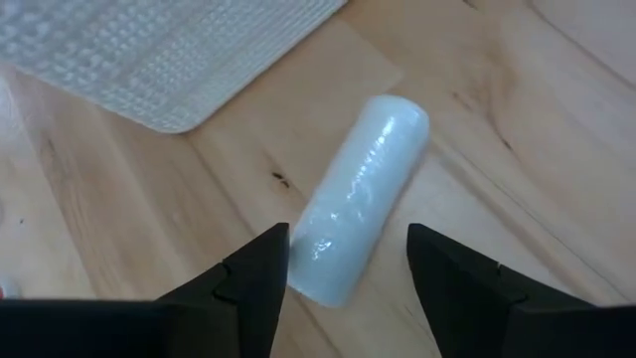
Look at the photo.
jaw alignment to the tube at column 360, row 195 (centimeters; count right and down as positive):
[0.5, -0.9]
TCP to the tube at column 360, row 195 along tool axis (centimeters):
1.4
